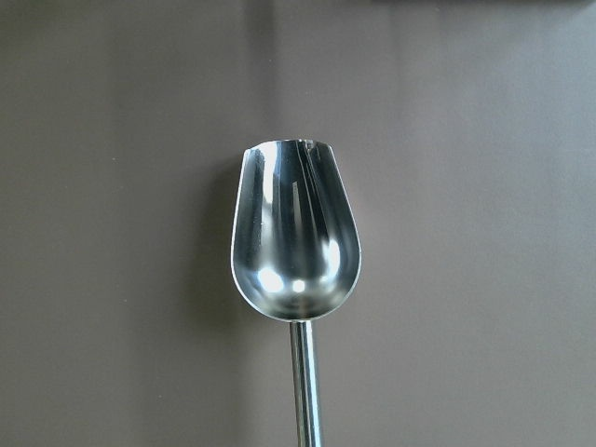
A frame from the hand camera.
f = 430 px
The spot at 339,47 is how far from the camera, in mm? approx. 363 mm
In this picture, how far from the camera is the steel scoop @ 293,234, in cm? approx. 32.6 cm
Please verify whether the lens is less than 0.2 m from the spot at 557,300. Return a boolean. false
